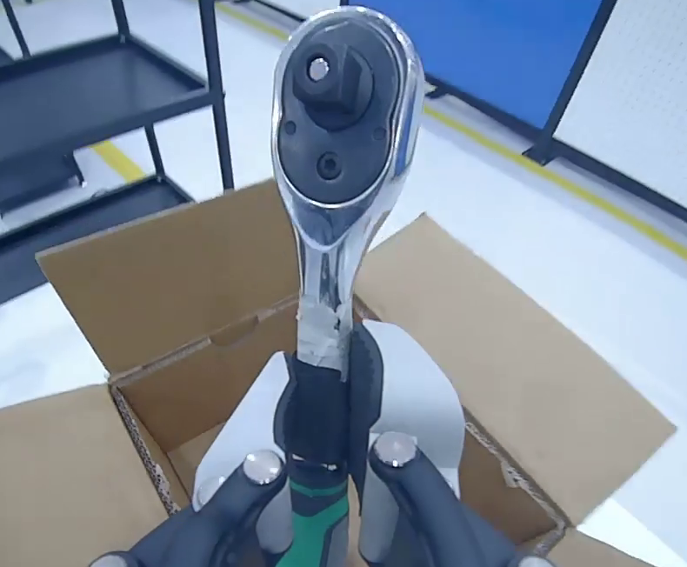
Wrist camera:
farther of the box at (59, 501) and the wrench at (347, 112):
box
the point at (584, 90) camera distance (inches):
79.2
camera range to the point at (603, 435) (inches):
12.3
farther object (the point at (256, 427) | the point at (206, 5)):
point at (206, 5)
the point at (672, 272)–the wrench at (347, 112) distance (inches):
85.5
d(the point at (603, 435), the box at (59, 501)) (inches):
15.2
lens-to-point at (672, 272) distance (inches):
69.1
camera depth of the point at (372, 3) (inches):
99.3
